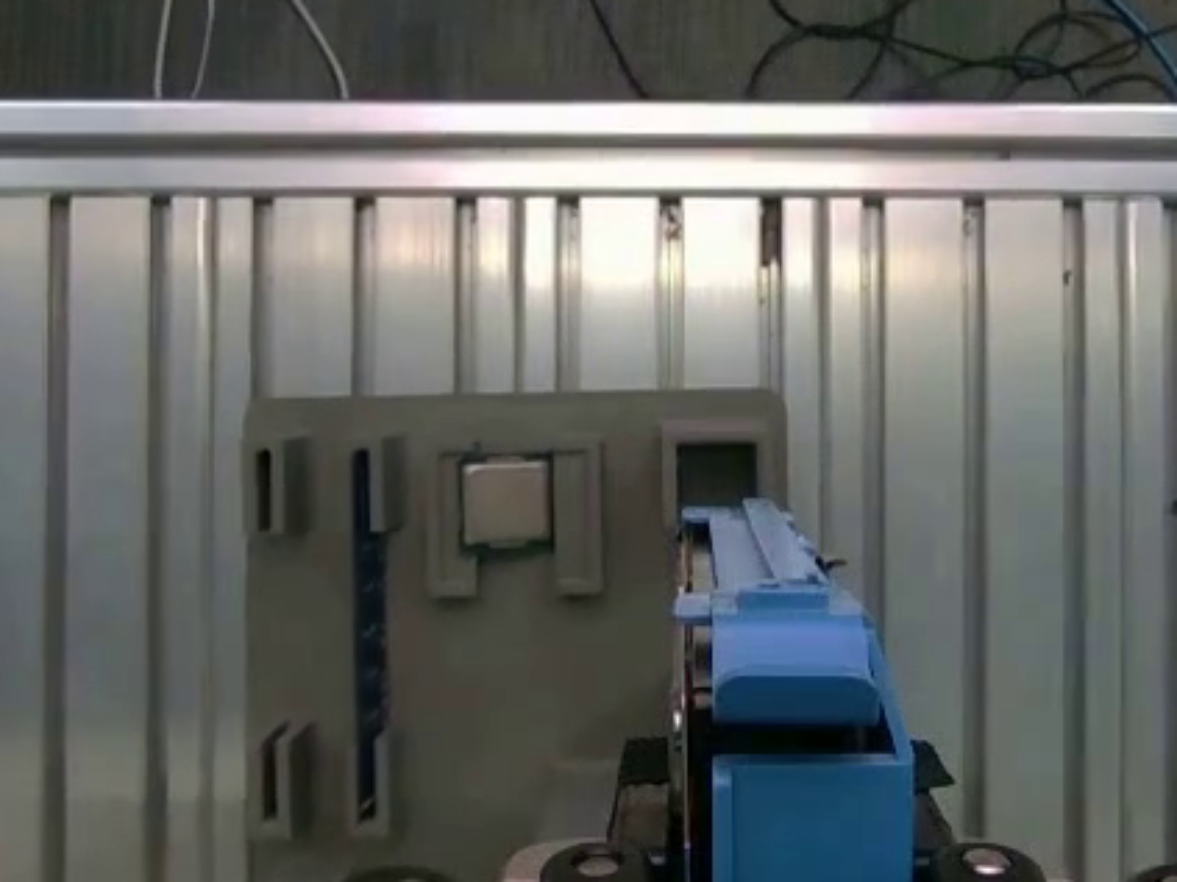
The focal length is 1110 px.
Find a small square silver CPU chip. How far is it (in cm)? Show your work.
Pixel: (505, 493)
Opposite edges: (503, 457), (507, 546)
Size in the image = sqrt((507 - 503)^2 + (546 - 457)^2) = 89 px
True size: about 3.3 cm
Depth = focal length * true size / size in the image = 1110 * 3.3 / 89 = 41.2 cm
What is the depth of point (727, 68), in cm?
129.2
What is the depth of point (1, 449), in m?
0.430
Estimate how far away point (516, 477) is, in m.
0.416
